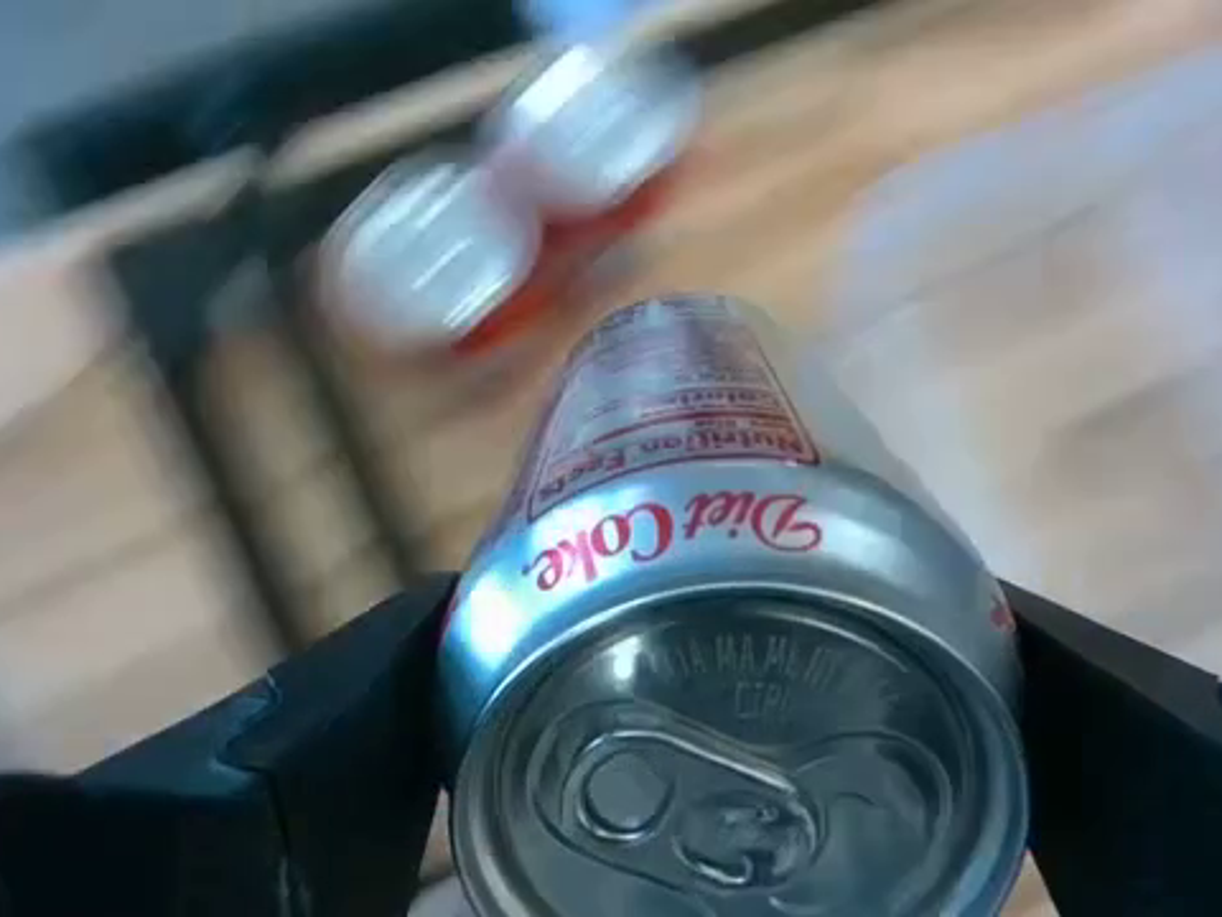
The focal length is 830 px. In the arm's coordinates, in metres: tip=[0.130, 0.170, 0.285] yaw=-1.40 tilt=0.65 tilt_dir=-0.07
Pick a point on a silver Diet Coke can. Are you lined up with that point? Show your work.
Silver Diet Coke can: pixel (698, 640)
Going straight down, the gripper lands at: (717, 609)
Error right in the picture ≈ -0.011 m
Error up in the picture ≈ -0.007 m
Picture right, in the arm's axes = (cos(yaw), sin(yaw)) = (cos(-1.40), sin(-1.40)) = (0.170, -0.985)
Picture up, in the arm's axes = (-sin(yaw), cos(yaw)) = (0.985, 0.170)
Move = error right × picture right + error up × picture up = -0.011 × (0.170, -0.985) + (-0.007) × (0.985, 0.170) = (-0.009, 0.010) m
Goal = tip + move = (0.130, 0.170) + (-0.009, 0.010) = (0.121, 0.180) m
Length of the move = √((-0.009)² + 0.010²) = 0.013 m
Lined up (within 0.02 m)? 0.013 < 0.02, so yes
